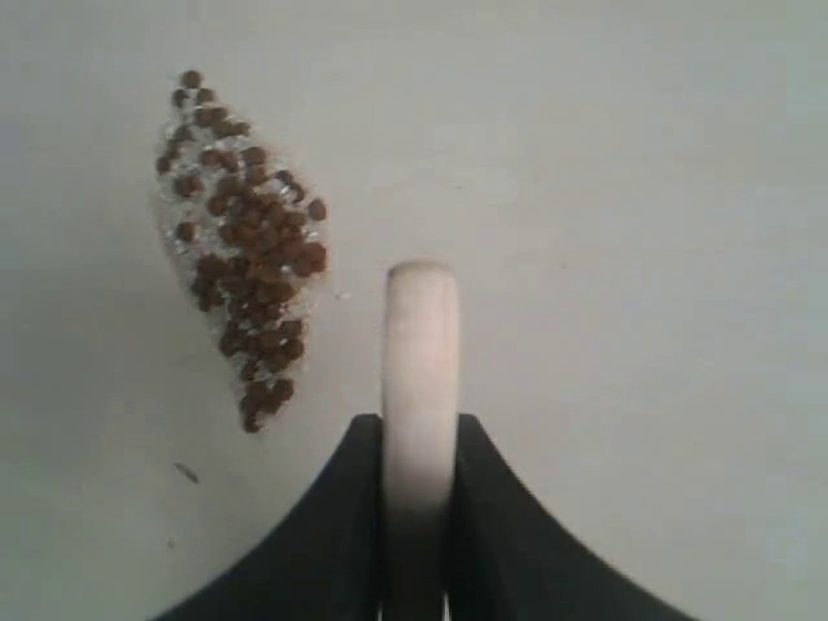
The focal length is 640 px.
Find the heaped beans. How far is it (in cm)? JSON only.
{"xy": [252, 245], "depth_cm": 24.4}
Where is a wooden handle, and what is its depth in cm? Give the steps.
Location: (422, 348)
Edge pixels: (382, 440), (456, 441)
Apparent size = sqrt((456 - 382)^2 + (441 - 440)^2) = 74 px
Real size ≈ 1.1 cm
Depth = focal length * real size / apparent size = 640 * 1.1 / 74 = 9.5 cm
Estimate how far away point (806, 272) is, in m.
0.174
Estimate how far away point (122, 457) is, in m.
0.287
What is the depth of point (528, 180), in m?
0.207
